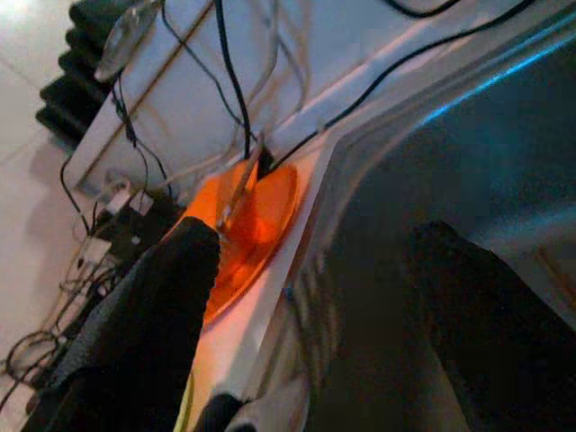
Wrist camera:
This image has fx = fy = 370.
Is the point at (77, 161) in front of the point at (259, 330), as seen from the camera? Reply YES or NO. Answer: NO
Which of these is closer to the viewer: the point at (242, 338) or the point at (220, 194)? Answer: Pretty sure it's the point at (242, 338).
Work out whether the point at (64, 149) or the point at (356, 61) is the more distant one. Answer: The point at (64, 149) is further away.
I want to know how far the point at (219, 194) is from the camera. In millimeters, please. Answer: 456 millimeters or so.
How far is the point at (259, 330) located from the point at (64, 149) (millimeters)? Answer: About 739 millimeters.
